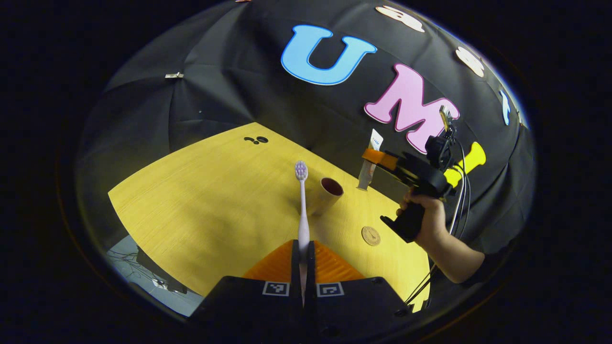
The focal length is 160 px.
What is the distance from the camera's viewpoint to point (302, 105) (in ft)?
1.813

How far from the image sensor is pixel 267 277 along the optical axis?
0.254 feet

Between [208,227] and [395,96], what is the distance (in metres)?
0.694

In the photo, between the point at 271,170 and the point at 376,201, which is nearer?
the point at 271,170

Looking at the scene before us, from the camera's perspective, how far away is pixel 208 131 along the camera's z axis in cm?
62.4

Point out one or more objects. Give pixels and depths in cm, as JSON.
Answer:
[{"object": "yellow wooden table", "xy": [201, 200], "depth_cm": 28.3}]

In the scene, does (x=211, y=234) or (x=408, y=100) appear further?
(x=408, y=100)

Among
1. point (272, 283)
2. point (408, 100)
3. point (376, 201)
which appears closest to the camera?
point (272, 283)

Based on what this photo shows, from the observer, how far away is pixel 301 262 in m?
0.113

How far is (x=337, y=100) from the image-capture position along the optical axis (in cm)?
49.3

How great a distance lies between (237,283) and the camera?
0.060m

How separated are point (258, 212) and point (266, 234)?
66 mm

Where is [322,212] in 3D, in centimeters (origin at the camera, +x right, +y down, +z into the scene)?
(4.8, 11.5, 41.2)

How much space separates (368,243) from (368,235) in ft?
0.111

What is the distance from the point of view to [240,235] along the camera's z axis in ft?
0.889

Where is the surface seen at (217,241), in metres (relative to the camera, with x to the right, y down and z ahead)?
(-0.166, 0.142, 0.234)

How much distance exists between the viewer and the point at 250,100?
572 millimetres

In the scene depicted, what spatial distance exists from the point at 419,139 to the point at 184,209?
2.581ft
